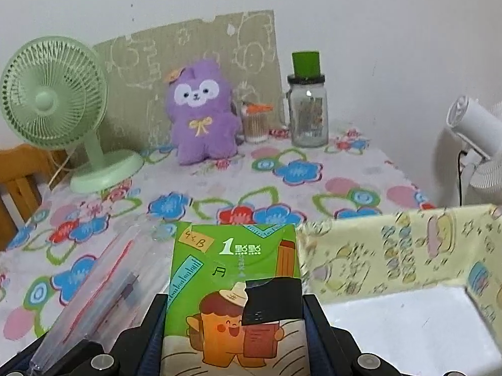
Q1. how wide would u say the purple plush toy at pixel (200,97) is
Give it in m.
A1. My estimate is 0.126 m.

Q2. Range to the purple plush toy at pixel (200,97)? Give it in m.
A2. It's about 0.563 m away.

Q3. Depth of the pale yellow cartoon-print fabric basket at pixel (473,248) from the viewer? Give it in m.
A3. The depth is 0.225 m.

